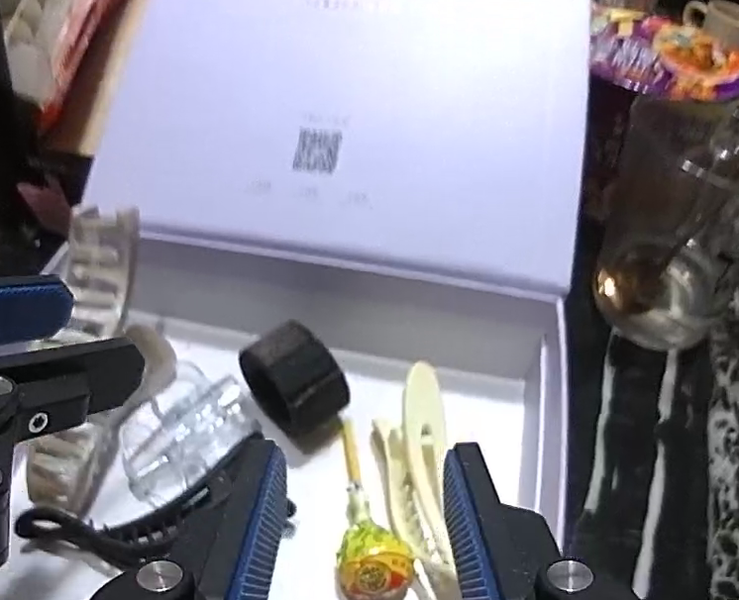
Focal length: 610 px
distance point column 540, row 217 and point column 332, row 522
In meters, please. Digits only. -> 0.15
which one is more distant point column 521, row 589 or point column 686, row 104 -> point column 686, row 104
Need depth of point column 596, row 307 from the camera. In meters, please. Digits only. -> 0.31
How far from the camera would you say point column 355, row 191 is (meters)? Digits only. -> 0.25
Which of the two, point column 332, row 522 or point column 354, row 0, is further from the camera? -> point column 354, row 0
Estimate how far point column 596, row 307 lies from point column 686, row 104 in the physical scene. In meters, please. Digits only. -> 0.12
Along the viewing direction, how far away is point column 540, row 217 (meters)? Digits only. -> 0.24
How far is point column 354, row 0 located from point column 521, row 589 (meters)? Digits only. -> 0.26
